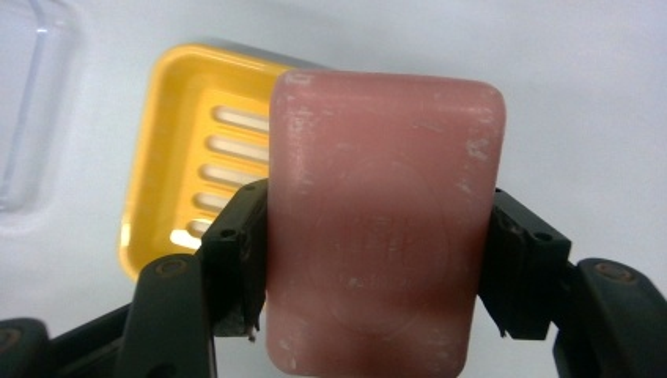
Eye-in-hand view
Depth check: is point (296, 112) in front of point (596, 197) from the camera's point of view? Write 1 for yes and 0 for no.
1

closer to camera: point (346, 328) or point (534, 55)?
Measured from the camera, the closer of point (346, 328) and point (534, 55) is point (346, 328).

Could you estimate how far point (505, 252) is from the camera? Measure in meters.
The distance between the lens and point (505, 252) is 0.068 m.

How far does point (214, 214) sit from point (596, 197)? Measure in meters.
The Euclidean distance from point (596, 197) to point (214, 214) measures 0.239 m.

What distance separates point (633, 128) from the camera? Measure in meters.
Along the camera's viewing axis, point (633, 128) is 0.214 m out.

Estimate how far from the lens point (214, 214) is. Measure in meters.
From where the picture was taken, point (214, 214) is about 0.199 m away.

